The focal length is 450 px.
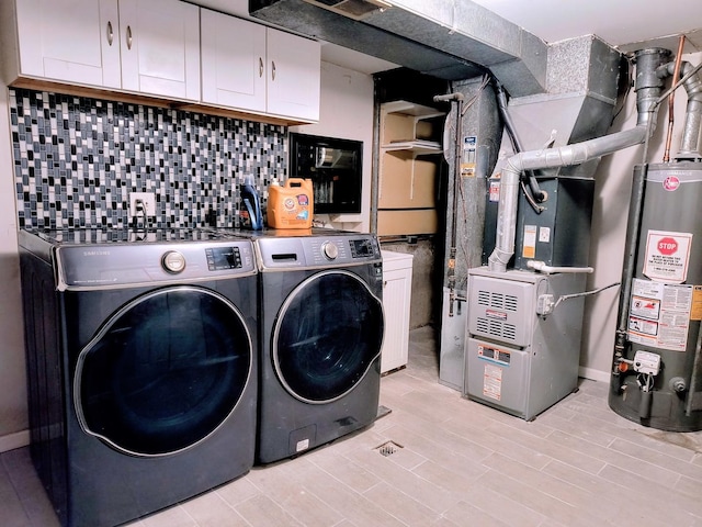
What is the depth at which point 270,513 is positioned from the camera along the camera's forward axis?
1801mm

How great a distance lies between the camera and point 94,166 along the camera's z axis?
228cm

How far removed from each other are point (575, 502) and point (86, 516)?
75.1 inches

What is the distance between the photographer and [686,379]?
2.53 m

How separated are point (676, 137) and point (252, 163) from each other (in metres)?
2.70

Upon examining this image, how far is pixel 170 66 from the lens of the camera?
7.18ft

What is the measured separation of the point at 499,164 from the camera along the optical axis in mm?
2885

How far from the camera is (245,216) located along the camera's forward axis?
286 cm

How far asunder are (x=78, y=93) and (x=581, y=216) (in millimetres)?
2848

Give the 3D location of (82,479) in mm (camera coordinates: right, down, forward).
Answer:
(-926, 744, 1565)

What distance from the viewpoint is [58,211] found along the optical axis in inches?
86.3

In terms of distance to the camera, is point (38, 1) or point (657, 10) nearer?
point (38, 1)

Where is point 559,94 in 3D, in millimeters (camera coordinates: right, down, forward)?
(1220, -983, 2648)

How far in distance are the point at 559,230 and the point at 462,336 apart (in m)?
0.92

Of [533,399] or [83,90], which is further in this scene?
[533,399]

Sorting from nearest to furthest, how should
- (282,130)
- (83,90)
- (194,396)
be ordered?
(194,396) < (83,90) < (282,130)

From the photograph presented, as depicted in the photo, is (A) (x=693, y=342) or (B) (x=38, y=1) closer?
(B) (x=38, y=1)

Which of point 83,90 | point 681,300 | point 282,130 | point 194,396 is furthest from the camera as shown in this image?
point 282,130

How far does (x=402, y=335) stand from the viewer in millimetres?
3277

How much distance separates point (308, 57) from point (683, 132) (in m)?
2.20

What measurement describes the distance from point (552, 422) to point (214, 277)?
6.87 feet

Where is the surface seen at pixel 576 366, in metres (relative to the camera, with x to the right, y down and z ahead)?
(1.51, 0.69, 3.04)

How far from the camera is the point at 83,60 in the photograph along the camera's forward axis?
6.36 feet
